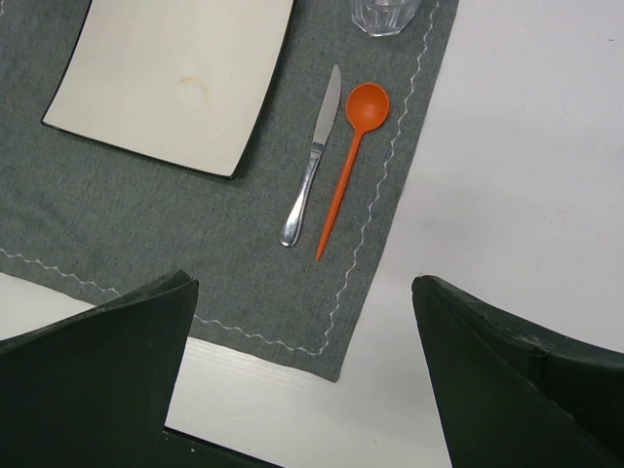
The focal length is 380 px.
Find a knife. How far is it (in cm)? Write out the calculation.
Position in the image: (328, 112)
Endpoints: (286, 246), (340, 72)
Span in pixels = √((340 - 286)² + (246 - 72)²) = 182 px
Actual span ≈ 18.3 cm
Depth = focal length · actual span / span in pixels = 380 · 18.3 / 182 = 38.2 cm
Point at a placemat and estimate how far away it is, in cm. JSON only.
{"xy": [100, 218], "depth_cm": 39.3}
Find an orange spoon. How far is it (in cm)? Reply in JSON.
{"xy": [367, 102], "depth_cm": 36.9}
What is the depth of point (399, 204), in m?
0.37
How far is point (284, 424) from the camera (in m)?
0.36
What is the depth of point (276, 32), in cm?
37.6
